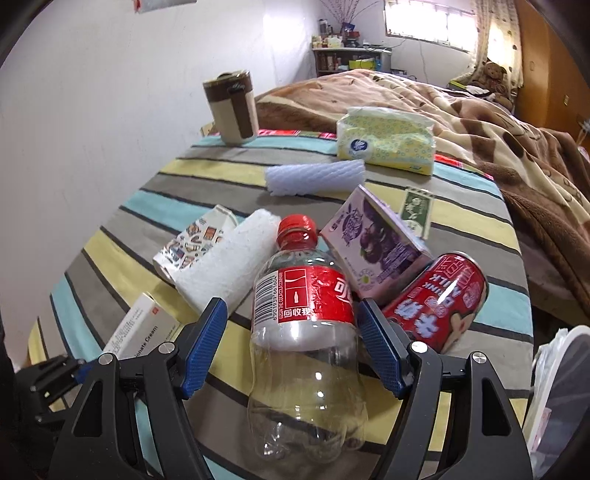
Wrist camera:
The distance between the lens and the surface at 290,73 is 155.5 cm.
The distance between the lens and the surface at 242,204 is 25.4 cm.
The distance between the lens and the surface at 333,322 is 10.2 cm.
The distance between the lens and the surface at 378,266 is 13.0 cm.
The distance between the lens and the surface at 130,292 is 19.1 cm.
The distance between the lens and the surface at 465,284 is 10.2 cm.
